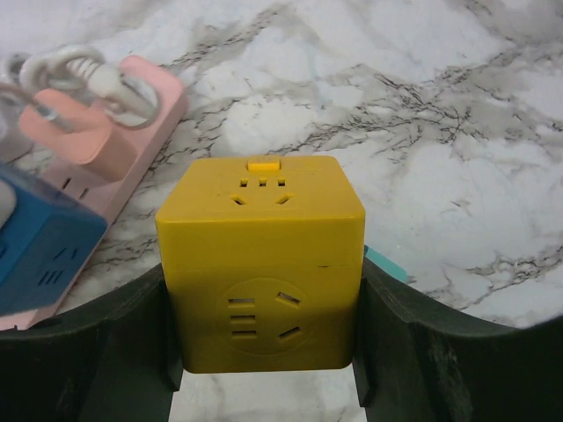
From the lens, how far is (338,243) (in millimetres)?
95

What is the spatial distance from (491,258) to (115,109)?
0.903ft

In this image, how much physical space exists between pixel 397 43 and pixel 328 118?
0.08m

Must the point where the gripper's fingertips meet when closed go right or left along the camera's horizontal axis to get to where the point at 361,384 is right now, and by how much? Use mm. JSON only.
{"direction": "right", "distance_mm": 33}

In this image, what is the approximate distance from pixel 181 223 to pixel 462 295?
0.23m

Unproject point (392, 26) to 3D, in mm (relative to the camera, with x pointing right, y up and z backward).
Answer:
(85, 145, -266)

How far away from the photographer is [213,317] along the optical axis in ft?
0.34

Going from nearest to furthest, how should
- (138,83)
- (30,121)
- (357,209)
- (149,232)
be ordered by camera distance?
(357,209)
(30,121)
(138,83)
(149,232)

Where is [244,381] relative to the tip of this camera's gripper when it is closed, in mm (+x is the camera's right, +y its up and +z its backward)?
(-21, -94, -83)

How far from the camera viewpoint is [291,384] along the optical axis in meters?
0.23

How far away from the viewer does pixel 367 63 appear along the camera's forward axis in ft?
0.86

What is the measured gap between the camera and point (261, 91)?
0.25m

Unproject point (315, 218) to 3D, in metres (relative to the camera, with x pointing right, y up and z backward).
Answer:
(0.008, -0.001, -0.092)

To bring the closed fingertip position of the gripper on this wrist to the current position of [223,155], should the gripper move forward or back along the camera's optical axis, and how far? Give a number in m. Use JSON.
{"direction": "forward", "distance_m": 0.097}

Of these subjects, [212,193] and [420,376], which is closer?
[420,376]

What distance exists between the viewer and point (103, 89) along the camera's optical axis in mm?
193

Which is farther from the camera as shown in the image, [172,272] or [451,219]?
[451,219]

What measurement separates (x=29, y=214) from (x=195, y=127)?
4.97 inches

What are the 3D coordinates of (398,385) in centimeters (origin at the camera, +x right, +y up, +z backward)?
(2.6, -4.0, -7.9)

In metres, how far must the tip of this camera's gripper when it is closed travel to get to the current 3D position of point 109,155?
0.10

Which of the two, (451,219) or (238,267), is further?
(451,219)

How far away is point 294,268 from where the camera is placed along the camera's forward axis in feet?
0.32

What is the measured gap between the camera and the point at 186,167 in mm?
244

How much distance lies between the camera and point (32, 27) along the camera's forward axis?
24.5 cm

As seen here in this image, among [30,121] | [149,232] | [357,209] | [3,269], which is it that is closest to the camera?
[357,209]

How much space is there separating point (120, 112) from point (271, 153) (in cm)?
10.1

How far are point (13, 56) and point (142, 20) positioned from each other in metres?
0.09
